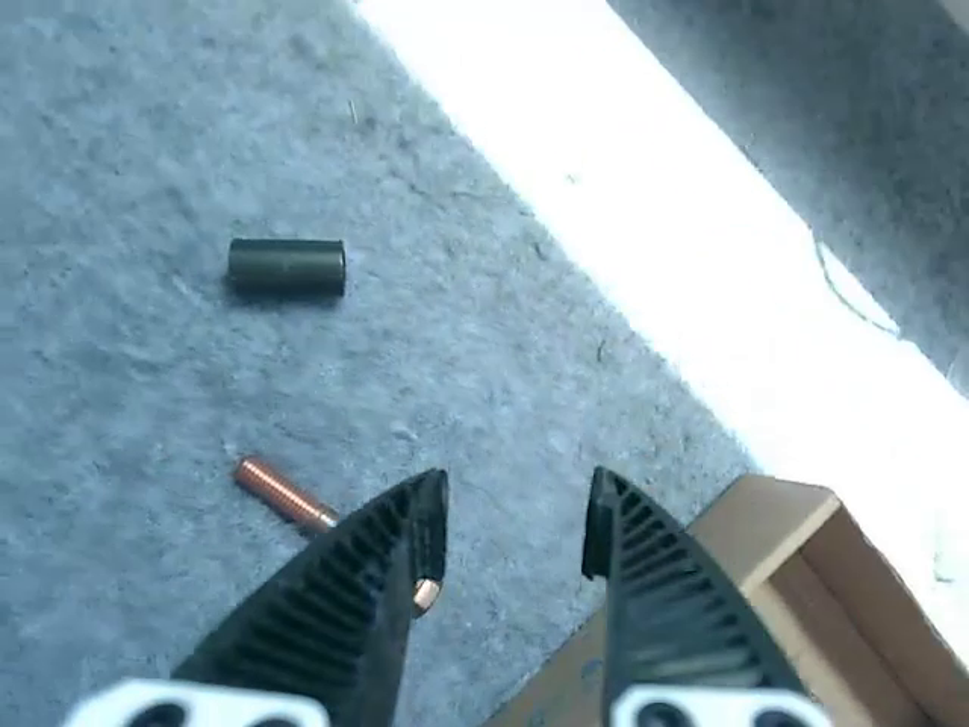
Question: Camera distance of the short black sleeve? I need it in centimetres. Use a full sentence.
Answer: Measured from the camera, the short black sleeve is 21.2 cm away.

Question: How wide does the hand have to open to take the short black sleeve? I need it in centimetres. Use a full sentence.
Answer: The width across the short black sleeve works out to 1.9 cm.

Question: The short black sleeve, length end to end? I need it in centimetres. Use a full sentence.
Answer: At its longest, the short black sleeve measures roughly 3.5 cm.

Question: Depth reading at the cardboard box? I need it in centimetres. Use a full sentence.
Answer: The distance between the lens and the cardboard box is 21.1 cm.

